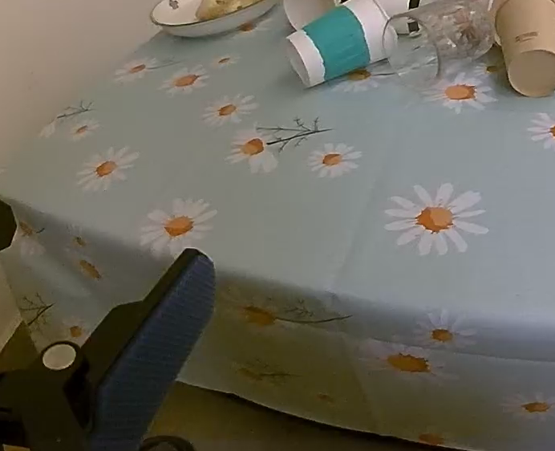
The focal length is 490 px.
Of pixel x=536, y=218 and pixel x=405, y=23, the shallower in depth is pixel x=536, y=218.
The direct distance between pixel x=405, y=23 and pixel x=523, y=152 works out to 23 centimeters.
The picture puts pixel x=191, y=302 at a depth of 11 centimeters.
In camera coordinates, pixel x=523, y=152 has a depth of 33 centimeters.
In the real scene, pixel x=256, y=341 and pixel x=533, y=130 are separated by 27 centimeters, point to point.
Between pixel x=191, y=302 and pixel x=536, y=218, the distance is 25 centimeters.
For pixel x=538, y=347 versus pixel x=256, y=341, closer to the camera is pixel x=538, y=347.
Pixel x=533, y=130 sits 34 centimeters from the camera.
